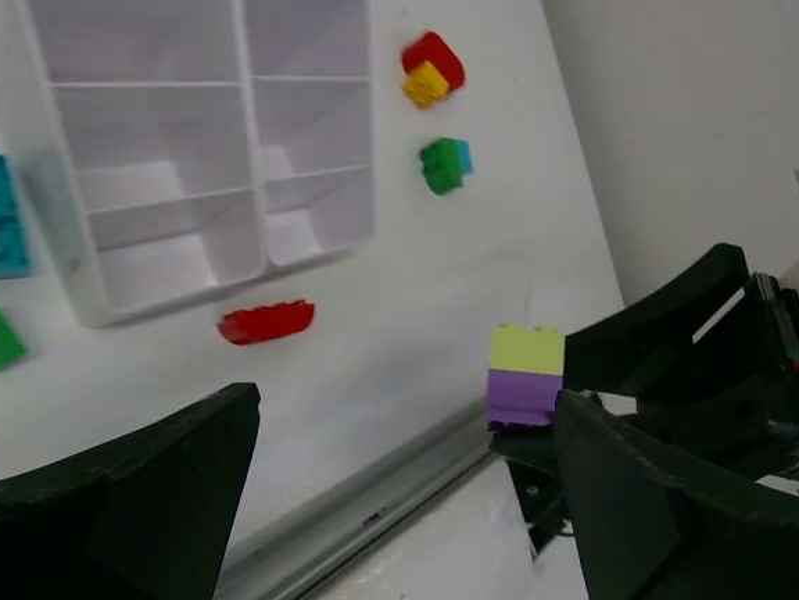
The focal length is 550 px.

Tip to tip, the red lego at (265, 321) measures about seven centimetres.
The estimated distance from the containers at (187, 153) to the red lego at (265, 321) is twelve centimetres.
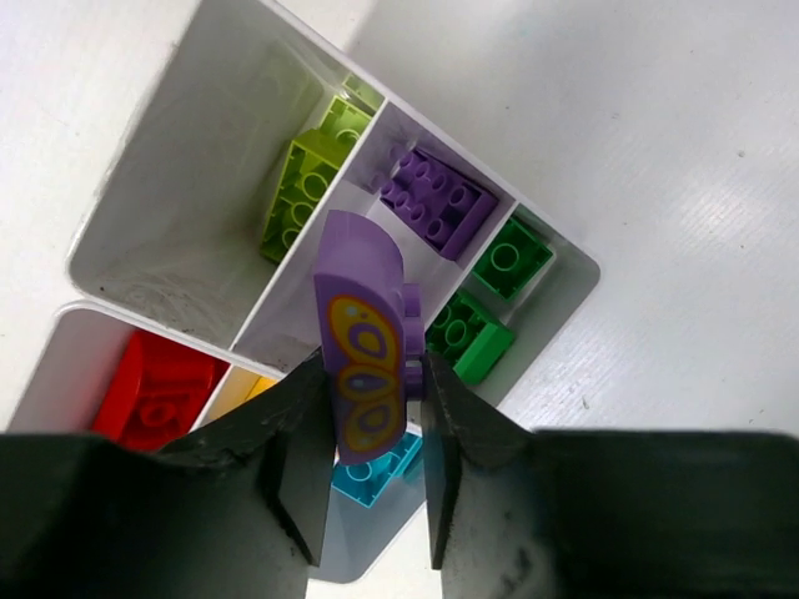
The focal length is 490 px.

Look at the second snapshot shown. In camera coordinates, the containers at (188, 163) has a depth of sixteen centimetres.
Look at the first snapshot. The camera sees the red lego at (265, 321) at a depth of thirty-seven centimetres.
